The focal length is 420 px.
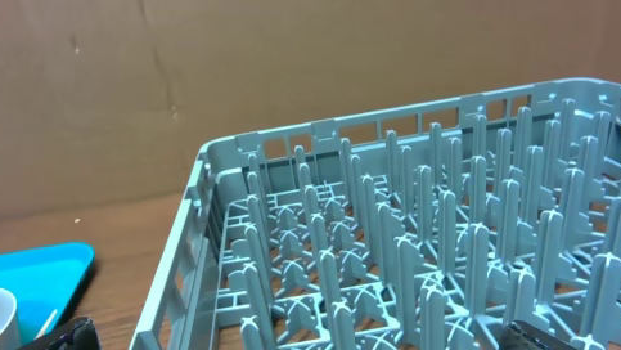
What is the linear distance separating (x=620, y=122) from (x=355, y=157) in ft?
0.973

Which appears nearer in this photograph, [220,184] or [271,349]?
[271,349]

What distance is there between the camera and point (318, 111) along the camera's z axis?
23.62 inches

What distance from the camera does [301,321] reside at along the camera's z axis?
32.4 centimetres

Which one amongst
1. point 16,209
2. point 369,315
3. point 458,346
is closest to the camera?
point 458,346

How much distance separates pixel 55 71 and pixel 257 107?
0.896 ft

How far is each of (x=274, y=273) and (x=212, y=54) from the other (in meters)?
0.316

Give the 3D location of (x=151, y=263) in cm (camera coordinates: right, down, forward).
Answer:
(-18.2, 10.0, 46.6)

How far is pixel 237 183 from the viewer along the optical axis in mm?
521

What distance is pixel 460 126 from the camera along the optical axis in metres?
0.514

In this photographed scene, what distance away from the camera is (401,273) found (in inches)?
11.18

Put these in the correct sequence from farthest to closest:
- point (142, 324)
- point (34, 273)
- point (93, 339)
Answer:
1. point (34, 273)
2. point (142, 324)
3. point (93, 339)

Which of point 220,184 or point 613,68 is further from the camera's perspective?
point 613,68

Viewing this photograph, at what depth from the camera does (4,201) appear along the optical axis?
62.2 cm

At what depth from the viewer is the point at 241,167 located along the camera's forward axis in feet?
1.711

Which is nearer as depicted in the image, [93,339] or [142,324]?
[93,339]

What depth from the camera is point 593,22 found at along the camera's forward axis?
1.910 feet

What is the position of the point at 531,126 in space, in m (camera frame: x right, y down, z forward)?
(0.254, -0.055, 0.487)

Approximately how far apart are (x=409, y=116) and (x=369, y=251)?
0.669ft

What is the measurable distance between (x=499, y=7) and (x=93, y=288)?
0.607 metres

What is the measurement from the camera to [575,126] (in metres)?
0.499

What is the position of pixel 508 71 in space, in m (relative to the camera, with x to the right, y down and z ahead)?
(0.279, -0.146, 0.599)

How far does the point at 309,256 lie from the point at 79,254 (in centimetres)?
28.1
